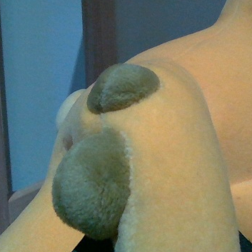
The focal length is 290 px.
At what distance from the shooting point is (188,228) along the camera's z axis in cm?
6.2

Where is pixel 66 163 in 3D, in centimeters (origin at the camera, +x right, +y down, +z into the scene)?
(-1.3, 0.8, 6.3)

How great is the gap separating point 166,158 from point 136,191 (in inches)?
0.41

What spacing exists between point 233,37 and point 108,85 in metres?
0.096

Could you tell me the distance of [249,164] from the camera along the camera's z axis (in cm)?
11.0

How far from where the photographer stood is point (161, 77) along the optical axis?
0.080 m

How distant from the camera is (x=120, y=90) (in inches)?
2.83

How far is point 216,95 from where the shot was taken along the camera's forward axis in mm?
115

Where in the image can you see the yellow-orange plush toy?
[199,123]

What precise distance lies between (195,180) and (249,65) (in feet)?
0.274

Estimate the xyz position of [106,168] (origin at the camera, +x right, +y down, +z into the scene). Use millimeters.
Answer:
(-4, 9, 63)

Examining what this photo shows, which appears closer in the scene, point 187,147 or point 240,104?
point 187,147

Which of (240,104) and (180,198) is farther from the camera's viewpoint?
(240,104)

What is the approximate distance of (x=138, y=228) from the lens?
0.205 feet

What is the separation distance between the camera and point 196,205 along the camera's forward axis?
0.064 m

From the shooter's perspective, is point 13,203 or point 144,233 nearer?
point 144,233

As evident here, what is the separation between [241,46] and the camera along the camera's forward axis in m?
0.136

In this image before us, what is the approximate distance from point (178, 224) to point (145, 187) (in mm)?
10
